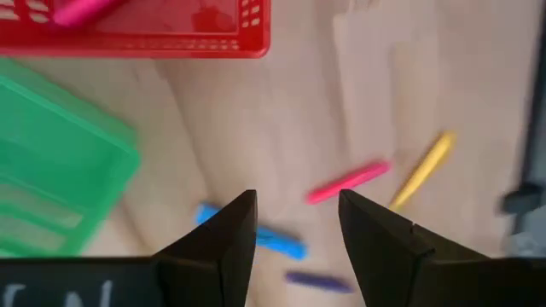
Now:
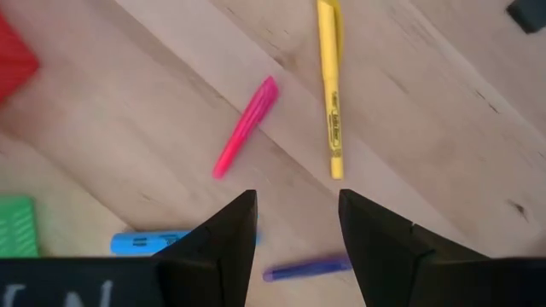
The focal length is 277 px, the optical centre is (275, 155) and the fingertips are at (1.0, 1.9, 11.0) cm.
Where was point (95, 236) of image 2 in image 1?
[177, 198]
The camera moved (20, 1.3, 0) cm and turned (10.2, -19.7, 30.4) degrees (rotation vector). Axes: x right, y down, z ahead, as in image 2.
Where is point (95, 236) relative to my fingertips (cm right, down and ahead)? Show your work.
In image 1: (177, 198)
Lens distortion: small
Corrected for the turn = (177, 198) rotated by (-10.2, 19.7, -30.4) degrees = (318, 266)
Shift in x = 318 - 95 = 223 px
Pixels from centre = 318 - 275 = 43 px
Depth = (focal length × move right - pixels from centre × move ahead) / shift = (277 × 20 - 43 × 0) / 223 = (5540 - 0) / 223 = 5540 / 223 = 24.8 cm
Right of the camera ≈ -16.3 cm
Down from the camera ≈ 7.3 cm
From the fingertips = (right, down, depth) - fingertips = (-16.3, 7.3, 24.8) - (1.0, 1.9, 11.0) = (-17.3, 5.4, 13.8) cm
Between the fingers? no
